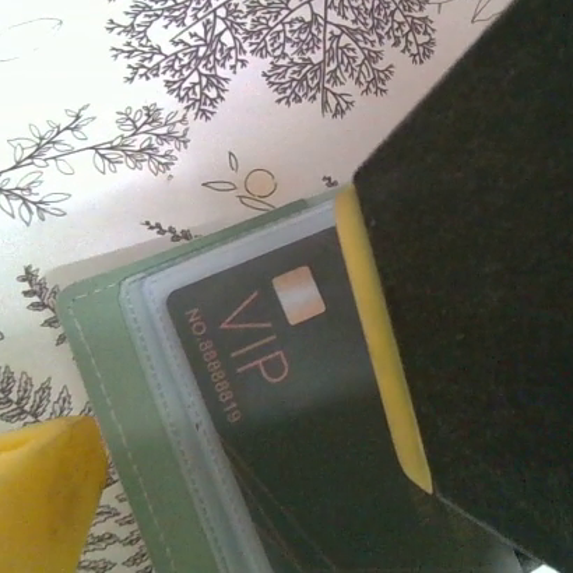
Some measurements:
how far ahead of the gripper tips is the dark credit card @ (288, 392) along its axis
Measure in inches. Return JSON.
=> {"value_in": 0.8}
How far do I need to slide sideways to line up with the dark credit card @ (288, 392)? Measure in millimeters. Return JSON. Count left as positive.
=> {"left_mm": 17}
